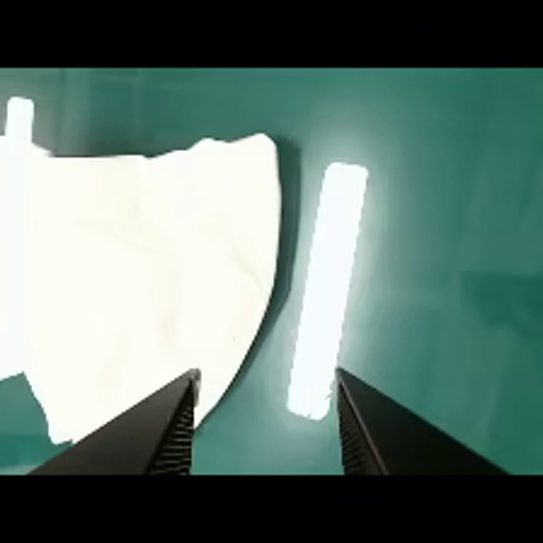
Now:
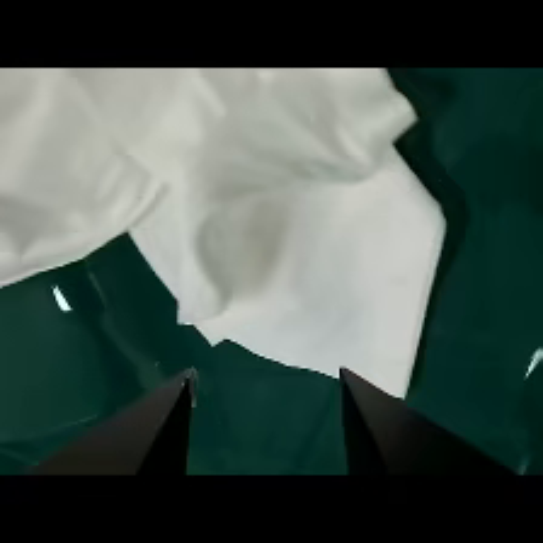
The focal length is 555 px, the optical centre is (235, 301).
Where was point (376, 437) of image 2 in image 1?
on the gripper
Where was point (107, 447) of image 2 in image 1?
on the gripper
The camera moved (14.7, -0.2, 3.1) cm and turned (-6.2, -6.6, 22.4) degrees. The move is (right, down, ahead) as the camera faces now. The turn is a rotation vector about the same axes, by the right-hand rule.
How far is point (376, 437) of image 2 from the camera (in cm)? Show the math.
Match in image 1: it moves with the camera, so can't triangulate
Estimated depth: about 14.0 cm
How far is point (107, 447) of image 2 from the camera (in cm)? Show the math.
Match in image 1: it moves with the camera, so can't triangulate
Estimated depth: about 11.3 cm
